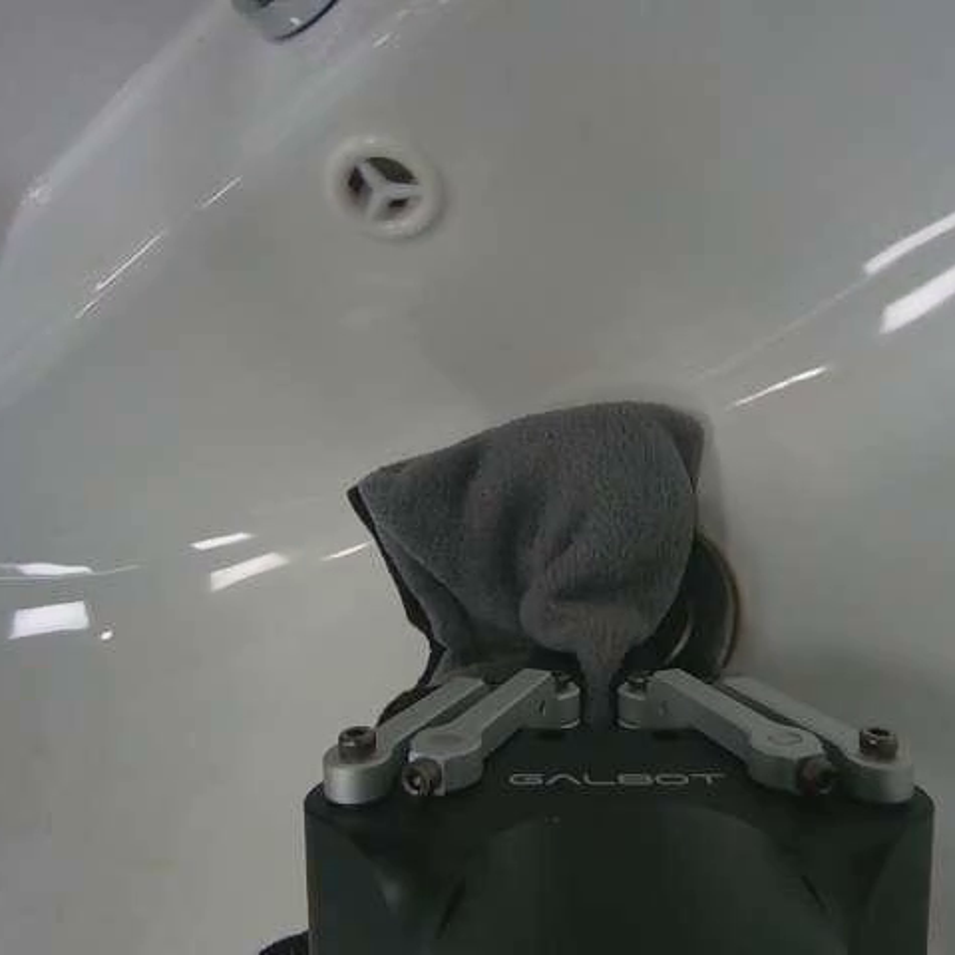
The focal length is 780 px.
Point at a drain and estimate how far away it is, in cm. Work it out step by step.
Pixel: (386, 188)
Edge pixels: (346, 147), (426, 227)
Size in the image = sqrt((426 - 346)**2 + (227 - 147)**2) = 113 px
Real size ~ 2.7 cm
Depth = focal length * real size / size in the image = 780 * 2.7 / 113 = 18.6 cm
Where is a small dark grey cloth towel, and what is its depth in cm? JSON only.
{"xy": [470, 532], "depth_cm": 19.1}
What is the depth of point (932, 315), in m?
0.176
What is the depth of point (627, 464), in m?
0.186
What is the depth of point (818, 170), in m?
0.180
